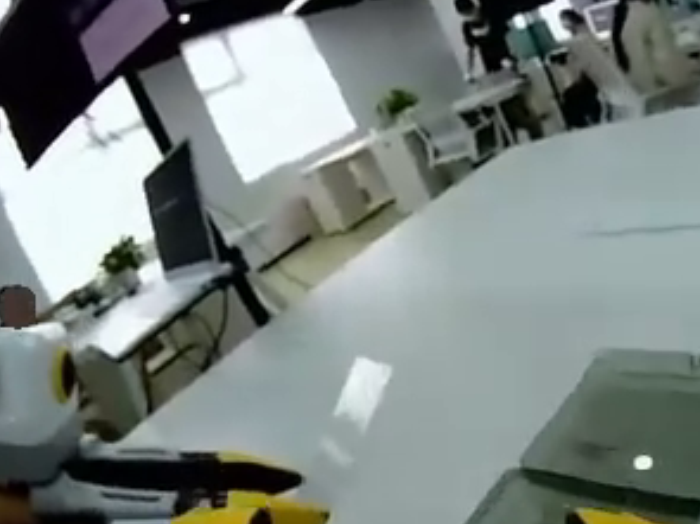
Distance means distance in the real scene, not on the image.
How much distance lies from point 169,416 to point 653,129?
0.995 metres

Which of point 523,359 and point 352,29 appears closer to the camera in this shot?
point 523,359

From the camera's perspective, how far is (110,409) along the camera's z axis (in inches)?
103.57

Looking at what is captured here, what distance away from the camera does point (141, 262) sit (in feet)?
10.382

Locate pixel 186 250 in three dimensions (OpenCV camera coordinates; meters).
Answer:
(-0.323, -0.026, 0.955)

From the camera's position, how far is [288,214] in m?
5.164

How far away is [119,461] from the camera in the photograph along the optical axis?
0.232 metres

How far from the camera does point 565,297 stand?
1.468 feet

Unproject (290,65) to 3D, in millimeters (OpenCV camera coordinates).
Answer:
(-706, -2193, 5299)

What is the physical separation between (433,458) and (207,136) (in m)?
4.969

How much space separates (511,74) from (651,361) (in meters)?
4.087

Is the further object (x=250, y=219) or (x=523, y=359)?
(x=250, y=219)

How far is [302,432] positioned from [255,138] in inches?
193.78

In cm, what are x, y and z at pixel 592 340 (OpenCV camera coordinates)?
(19.3, 6.2, 36.6)

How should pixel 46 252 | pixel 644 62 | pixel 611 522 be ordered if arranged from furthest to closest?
pixel 46 252, pixel 644 62, pixel 611 522

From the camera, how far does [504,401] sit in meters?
0.357

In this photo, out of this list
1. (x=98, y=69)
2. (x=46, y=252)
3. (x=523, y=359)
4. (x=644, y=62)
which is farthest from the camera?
(x=46, y=252)

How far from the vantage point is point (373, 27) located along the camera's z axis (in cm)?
572.7

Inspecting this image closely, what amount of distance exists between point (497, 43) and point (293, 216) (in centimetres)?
263.4

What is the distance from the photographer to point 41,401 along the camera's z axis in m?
0.181

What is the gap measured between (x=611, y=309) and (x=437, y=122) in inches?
130.55

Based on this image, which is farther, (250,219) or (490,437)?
(250,219)

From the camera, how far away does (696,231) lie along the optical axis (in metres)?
0.424
